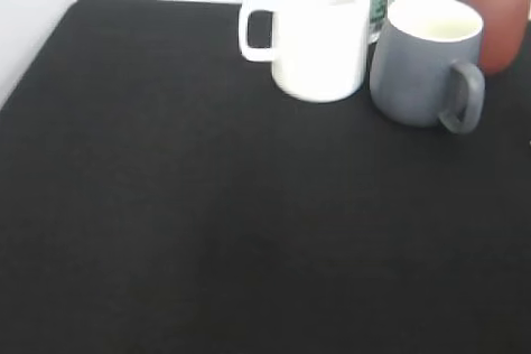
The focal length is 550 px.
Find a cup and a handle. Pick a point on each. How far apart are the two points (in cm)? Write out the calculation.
Cup: at (426, 77), depth ≈ 44.7 cm
Handle: at (466, 83), depth ≈ 42.8 cm
Difference across the image ≈ 2.9 cm
Depth difference = 44.7 − 42.8 = 1.9 cm
Straight-line distance = √(difference across the image² + depth difference²) = √(2.9² + 1.9²) = 3.5 cm
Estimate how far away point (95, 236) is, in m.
0.376
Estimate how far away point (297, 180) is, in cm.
42.6
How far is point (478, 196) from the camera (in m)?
0.426
